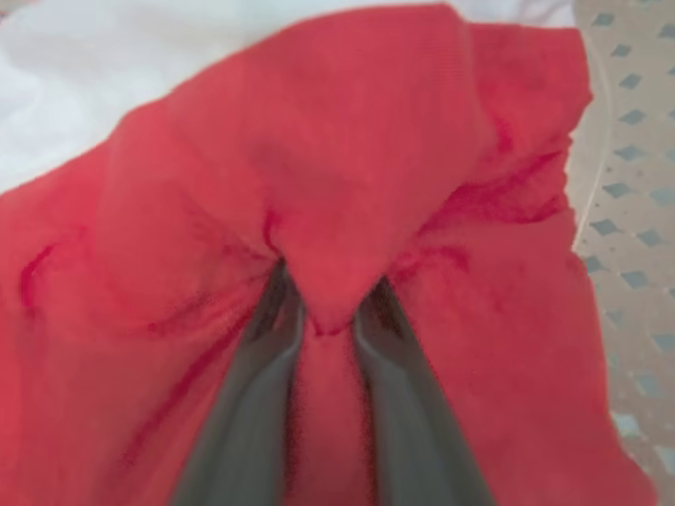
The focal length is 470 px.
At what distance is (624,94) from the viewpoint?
0.14 metres

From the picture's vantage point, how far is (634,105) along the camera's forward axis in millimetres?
132

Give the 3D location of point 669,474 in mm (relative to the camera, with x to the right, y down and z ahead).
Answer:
(75, 50, 103)

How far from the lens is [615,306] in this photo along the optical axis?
12.8 centimetres

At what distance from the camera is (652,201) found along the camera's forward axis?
0.12 metres

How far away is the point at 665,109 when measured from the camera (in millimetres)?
122

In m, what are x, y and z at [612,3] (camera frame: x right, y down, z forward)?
(0.078, -0.071, 0.128)

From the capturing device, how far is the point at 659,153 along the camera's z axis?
124 mm

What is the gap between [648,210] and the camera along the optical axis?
124mm

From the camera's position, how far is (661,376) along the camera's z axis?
11.1cm

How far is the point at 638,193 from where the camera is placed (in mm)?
128
